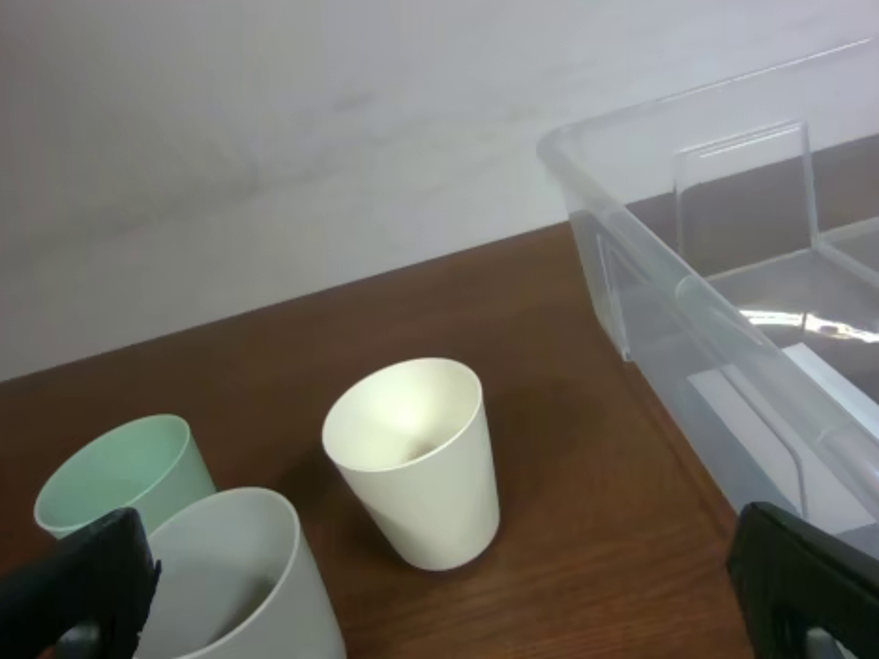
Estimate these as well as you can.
Input: Does a leftward nudge carry the mint-green cup @ (135, 470) away from the centre or toward the centre of the image?
(A) away from the centre
(B) toward the centre
Output: A
Input: If the image were spun half a turn in its own plane, would the white plastic cup @ (405, 444) lie to the right or left of the mint-green cup @ (135, 470)?
(A) left
(B) right
Output: A
